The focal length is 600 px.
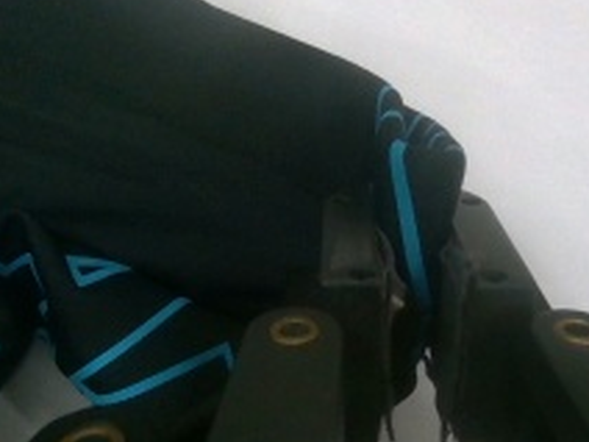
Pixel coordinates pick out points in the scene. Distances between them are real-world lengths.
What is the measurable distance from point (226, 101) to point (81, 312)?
6.0cm

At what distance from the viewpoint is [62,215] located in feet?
0.401

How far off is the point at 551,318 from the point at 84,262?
0.270 feet

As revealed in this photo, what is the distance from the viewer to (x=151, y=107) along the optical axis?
142 millimetres

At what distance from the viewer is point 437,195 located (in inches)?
3.65

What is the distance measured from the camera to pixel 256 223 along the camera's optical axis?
12.5cm

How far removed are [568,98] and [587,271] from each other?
53mm

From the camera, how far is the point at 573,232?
0.151m

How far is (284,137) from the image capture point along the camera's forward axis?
0.134m

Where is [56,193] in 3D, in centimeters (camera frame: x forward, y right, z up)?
(12.5, -4.8, 0.6)

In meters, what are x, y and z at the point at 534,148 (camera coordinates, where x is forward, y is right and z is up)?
(0.161, 0.066, 0.020)

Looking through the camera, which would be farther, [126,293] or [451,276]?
[126,293]

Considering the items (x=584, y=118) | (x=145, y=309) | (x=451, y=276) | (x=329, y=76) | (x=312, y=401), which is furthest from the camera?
(x=584, y=118)

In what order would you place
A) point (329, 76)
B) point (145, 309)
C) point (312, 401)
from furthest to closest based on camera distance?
1. point (329, 76)
2. point (145, 309)
3. point (312, 401)

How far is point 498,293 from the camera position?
74mm

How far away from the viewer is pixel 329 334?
7.1 centimetres

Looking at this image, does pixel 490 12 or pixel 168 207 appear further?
pixel 490 12

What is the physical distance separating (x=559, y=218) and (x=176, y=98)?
101 millimetres

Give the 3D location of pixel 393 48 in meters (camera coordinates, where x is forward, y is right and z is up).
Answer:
(0.172, 0.029, 0.050)

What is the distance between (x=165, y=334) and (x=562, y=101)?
5.14 inches

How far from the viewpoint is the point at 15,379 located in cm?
10.5

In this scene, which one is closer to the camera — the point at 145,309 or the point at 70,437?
the point at 70,437

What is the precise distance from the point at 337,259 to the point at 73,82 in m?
0.093
